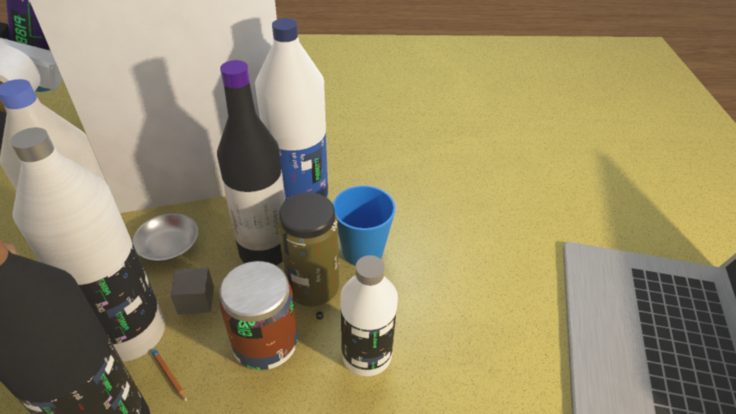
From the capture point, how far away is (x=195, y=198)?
2.847ft

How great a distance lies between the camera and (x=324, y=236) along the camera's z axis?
0.644 m

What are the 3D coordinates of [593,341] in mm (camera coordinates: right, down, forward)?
(286, 171, 690)

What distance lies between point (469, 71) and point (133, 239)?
0.762 metres

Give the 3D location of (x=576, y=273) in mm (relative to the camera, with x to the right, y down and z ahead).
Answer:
(294, 95, 767)

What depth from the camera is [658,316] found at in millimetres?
718

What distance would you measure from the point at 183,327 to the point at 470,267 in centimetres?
40.2

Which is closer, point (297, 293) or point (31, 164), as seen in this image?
point (31, 164)

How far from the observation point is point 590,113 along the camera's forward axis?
1070 mm

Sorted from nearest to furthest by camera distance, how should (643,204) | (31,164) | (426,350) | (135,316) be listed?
(31,164) → (135,316) → (426,350) → (643,204)

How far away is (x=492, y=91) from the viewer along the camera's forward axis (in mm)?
1119

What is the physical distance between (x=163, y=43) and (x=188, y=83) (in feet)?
0.204

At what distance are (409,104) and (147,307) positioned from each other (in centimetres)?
64.0

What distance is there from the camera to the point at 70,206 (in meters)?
0.506

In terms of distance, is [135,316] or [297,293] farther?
[297,293]

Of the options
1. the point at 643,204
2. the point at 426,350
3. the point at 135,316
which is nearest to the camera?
the point at 135,316

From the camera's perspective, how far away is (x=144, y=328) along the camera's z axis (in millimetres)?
652

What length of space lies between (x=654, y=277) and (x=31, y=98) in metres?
0.799

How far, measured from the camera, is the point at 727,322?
715mm

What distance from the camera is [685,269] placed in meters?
0.778

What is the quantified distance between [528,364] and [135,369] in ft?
1.589

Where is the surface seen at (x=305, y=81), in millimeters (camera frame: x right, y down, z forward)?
(-77, -154, 669)

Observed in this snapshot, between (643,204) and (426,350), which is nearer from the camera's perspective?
(426,350)
